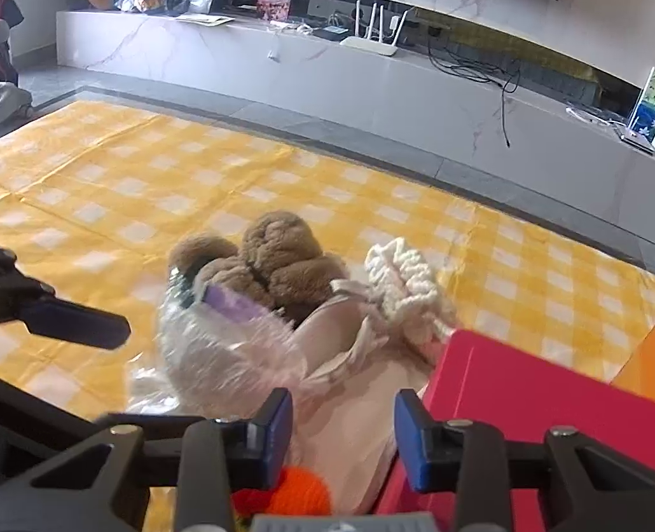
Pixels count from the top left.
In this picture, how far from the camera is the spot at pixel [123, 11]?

The camera is 178.8 centimetres from the spot at pixel [123, 11].

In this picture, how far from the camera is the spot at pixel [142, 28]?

The camera is 177.8 centimetres from the spot at pixel [142, 28].

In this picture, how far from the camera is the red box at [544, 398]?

The camera is 17.1 centimetres from the red box at [544, 398].

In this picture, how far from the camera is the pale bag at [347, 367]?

The camera is 26.9 centimetres from the pale bag at [347, 367].

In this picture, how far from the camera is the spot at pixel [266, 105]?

The camera is 178.4 centimetres from the spot at pixel [266, 105].

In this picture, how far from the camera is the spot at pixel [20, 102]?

The camera is 144.2 centimetres from the spot at pixel [20, 102].

